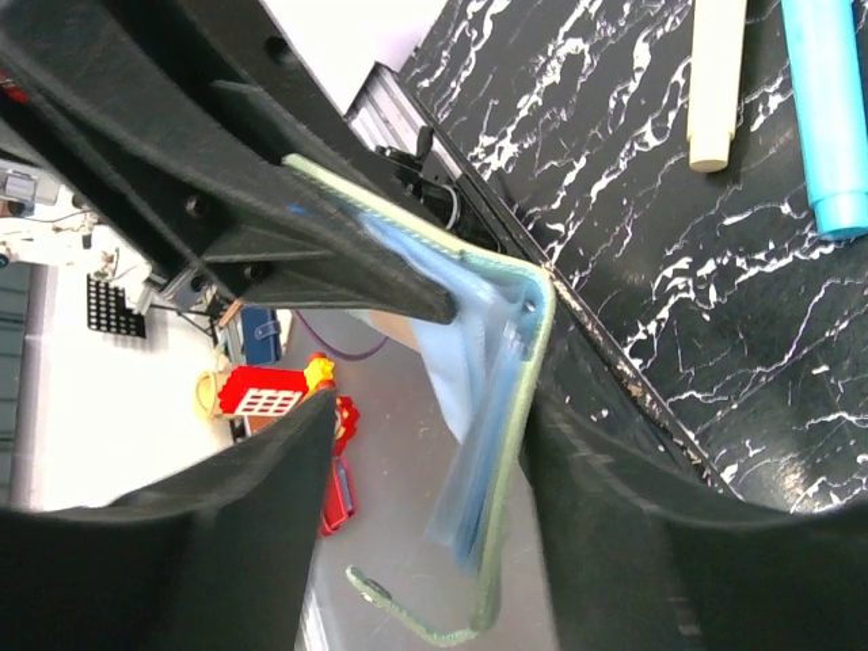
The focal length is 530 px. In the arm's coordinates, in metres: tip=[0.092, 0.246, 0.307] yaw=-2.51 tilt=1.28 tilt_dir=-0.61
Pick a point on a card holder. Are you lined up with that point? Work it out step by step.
Card holder: pixel (483, 358)
Going straight down, the gripper lands at: (766, 445)
Offset right in the image ≈ 0.021 m (as if seen from straight overhead; perspective puts the point's pixel left of the landing spot)
Offset up in the image ≈ 0.009 m
Image right, in the arm's axes = (cos(yaw), sin(yaw)) = (cos(-2.51), sin(-2.51)) = (-0.807, -0.590)
Image up, in the arm's axes = (-sin(yaw), cos(yaw)) = (0.590, -0.807)
Move = offset right * image right + offset up * image up = 0.021 * (-0.807, -0.590) + 0.009 * (0.590, -0.807) = (-0.012, -0.020) m
Target = tip + move = (0.092, 0.246) + (-0.012, -0.020) = (0.080, 0.226) m
Length of the move = sqrt((-0.012)^2 + (-0.020)^2) = 0.023 m
Lined up (within 0.02 m)? 0.023 >= 0.02, so no
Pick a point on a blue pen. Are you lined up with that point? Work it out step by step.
Blue pen: pixel (821, 27)
Going straight down, the gripper lands at: (766, 445)
Offset right in the image ≈ 0.077 m
Offset up in the image ≈ 0.247 m
Image right, in the arm's axes = (cos(yaw), sin(yaw)) = (cos(-2.51), sin(-2.51)) = (-0.807, -0.590)
Image up, in the arm's axes = (-sin(yaw), cos(yaw)) = (0.590, -0.807)
Move = offset right * image right + offset up * image up = 0.077 * (-0.807, -0.590) + 0.247 * (0.590, -0.807) = (0.084, -0.245) m
Target = tip + move = (0.092, 0.246) + (0.084, -0.245) = (0.176, 0.001) m
Length of the move = sqrt(0.084^2 + (-0.245)^2) = 0.259 m
Lined up (within 0.02 m)? 0.259 >= 0.02, so no
